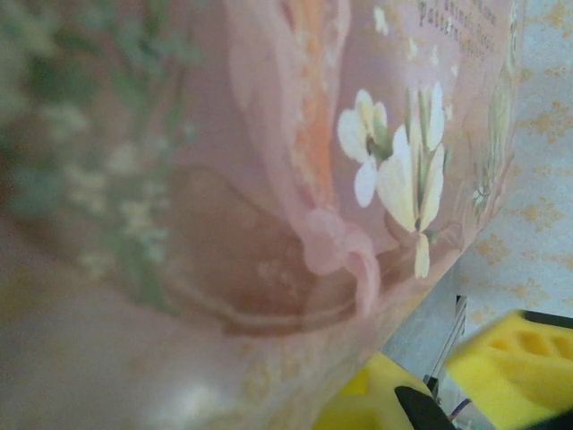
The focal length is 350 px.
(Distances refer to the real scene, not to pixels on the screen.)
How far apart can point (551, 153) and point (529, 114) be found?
67mm

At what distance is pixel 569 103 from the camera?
492 mm

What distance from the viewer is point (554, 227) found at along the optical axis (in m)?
0.543

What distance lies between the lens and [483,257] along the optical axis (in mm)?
618

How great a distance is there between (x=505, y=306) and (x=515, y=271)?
7.0 cm

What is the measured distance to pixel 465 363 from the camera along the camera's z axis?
4.93 inches

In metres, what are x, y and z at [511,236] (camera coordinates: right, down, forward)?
(0.383, 0.034, 0.582)

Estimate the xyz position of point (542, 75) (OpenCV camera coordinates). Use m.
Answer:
(0.374, -0.202, 0.502)

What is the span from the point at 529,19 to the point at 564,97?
12.0 cm

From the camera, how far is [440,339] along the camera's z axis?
1.728 feet

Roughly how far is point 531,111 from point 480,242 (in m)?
0.224

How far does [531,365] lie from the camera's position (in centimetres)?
12.2

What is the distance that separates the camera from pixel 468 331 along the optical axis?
2.198 ft

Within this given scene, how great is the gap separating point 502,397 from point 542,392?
0.014 meters

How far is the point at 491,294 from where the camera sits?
62.8 cm

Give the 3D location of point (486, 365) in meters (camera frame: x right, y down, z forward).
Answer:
(0.073, 0.053, 0.125)

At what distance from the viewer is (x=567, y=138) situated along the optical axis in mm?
505
